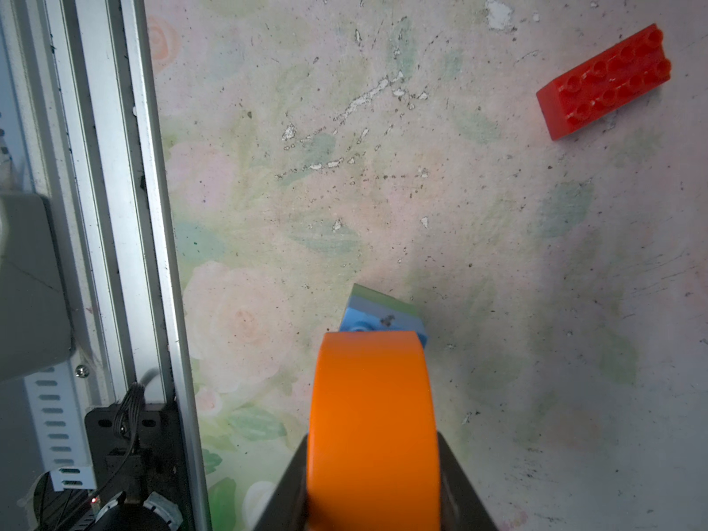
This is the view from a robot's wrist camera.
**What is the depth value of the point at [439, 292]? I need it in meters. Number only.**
0.222

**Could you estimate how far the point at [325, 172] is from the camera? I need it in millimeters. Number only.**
213

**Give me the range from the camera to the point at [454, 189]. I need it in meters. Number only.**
0.212

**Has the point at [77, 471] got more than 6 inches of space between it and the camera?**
Yes.

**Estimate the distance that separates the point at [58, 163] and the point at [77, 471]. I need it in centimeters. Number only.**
23.2

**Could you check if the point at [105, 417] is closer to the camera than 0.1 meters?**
No.

